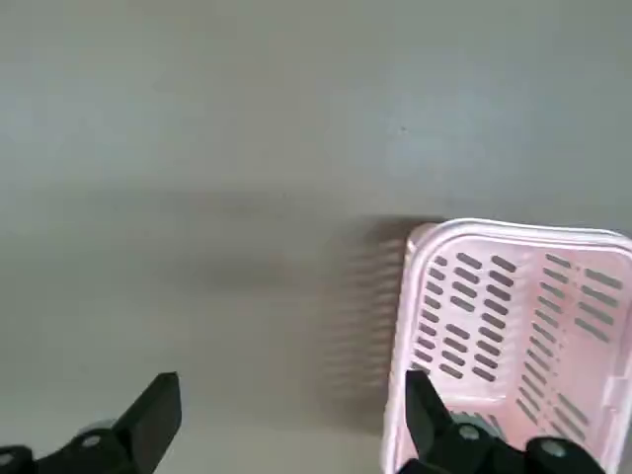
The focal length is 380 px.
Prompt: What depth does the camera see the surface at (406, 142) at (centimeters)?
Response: Depth: 43.6 cm.

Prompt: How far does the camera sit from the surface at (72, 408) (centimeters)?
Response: The surface at (72, 408) sits about 52.7 cm away.

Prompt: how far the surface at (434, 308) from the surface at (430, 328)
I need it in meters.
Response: My estimate is 0.027 m.

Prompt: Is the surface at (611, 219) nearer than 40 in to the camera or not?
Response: yes

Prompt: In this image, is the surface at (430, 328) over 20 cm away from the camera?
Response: yes

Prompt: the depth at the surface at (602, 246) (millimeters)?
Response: It's 295 mm away.

